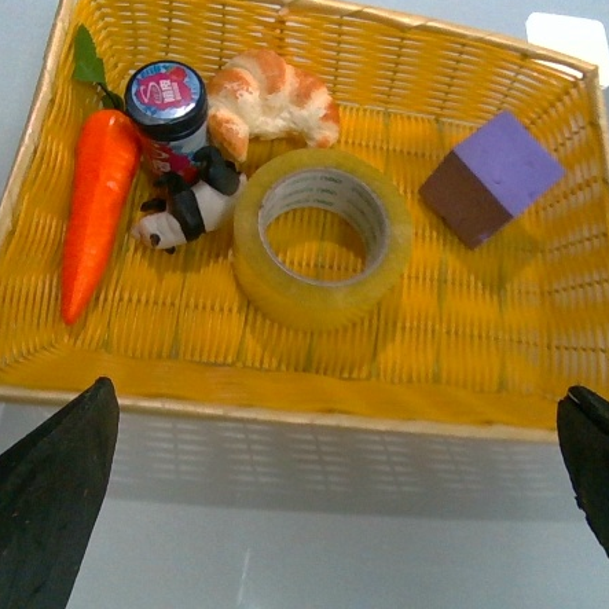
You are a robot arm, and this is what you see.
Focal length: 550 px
The horizontal and vertical correction to target the small jar is 0.073 m left and 0.005 m up.
The carrot is at a depth of 0.336 m.
The lateral offset of the carrot from the gripper fingertips is 0.120 m left.
